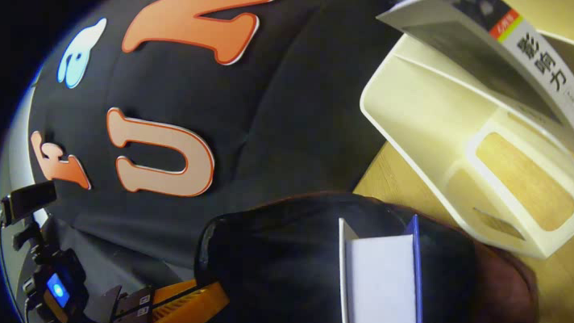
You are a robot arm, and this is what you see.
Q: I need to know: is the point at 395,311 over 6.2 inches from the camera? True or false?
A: false
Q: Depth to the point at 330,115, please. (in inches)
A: Maybe 20.5 inches.
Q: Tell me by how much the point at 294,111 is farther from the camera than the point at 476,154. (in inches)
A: Around 8.9 inches, I think.
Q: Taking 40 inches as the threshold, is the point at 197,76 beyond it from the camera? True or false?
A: false
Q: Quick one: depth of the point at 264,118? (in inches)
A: About 20.6 inches.
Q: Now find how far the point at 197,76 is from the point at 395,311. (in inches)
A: Straight line: 20.1 inches.
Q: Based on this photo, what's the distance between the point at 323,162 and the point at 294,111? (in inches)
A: Approximately 6.1 inches.
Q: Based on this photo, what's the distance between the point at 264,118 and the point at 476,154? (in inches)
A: It comes to 15.4 inches.
